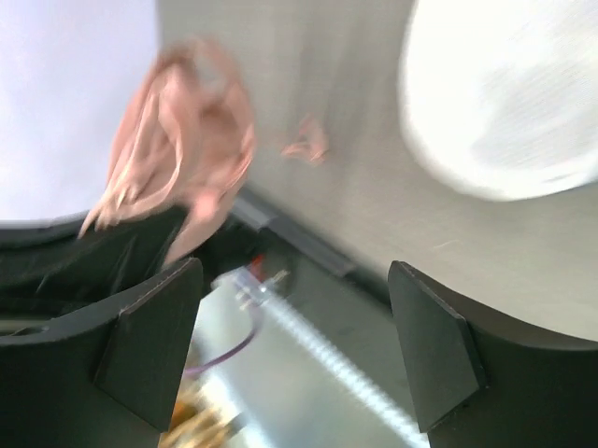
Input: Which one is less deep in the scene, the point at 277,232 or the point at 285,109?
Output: The point at 285,109.
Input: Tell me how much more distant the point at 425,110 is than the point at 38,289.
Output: 6.3 cm.
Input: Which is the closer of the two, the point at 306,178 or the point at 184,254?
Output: The point at 184,254.
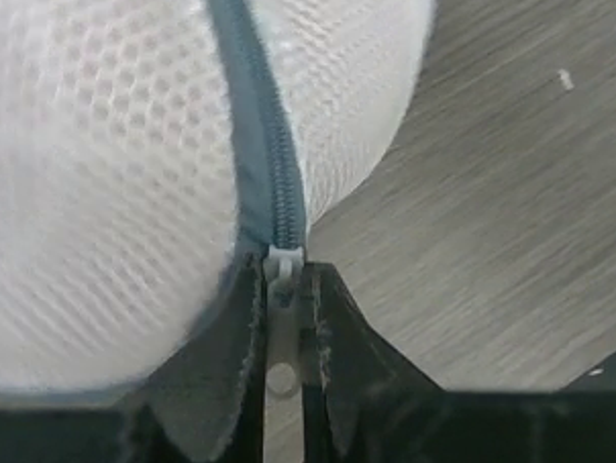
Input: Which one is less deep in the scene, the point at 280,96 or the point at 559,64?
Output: The point at 280,96.
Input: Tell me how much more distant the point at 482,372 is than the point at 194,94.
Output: 14.7 cm.
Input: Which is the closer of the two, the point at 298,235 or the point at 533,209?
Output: The point at 298,235.
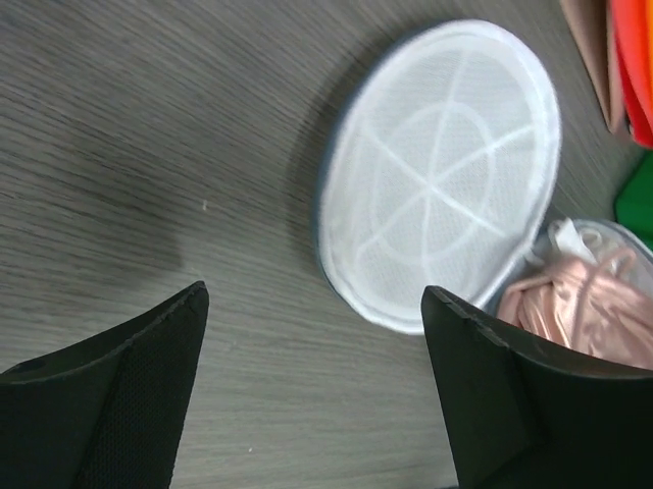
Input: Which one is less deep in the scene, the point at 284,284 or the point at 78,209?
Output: The point at 78,209.
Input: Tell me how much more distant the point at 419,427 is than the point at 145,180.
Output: 18.1 cm.
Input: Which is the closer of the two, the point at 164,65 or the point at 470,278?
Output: The point at 164,65.
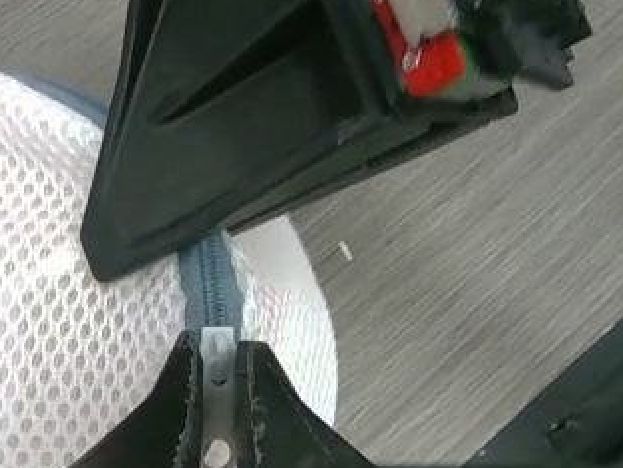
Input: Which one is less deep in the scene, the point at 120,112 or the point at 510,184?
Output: The point at 120,112.
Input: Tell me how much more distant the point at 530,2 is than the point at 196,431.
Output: 2.7 cm.
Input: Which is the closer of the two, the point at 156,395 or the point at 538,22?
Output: The point at 156,395.
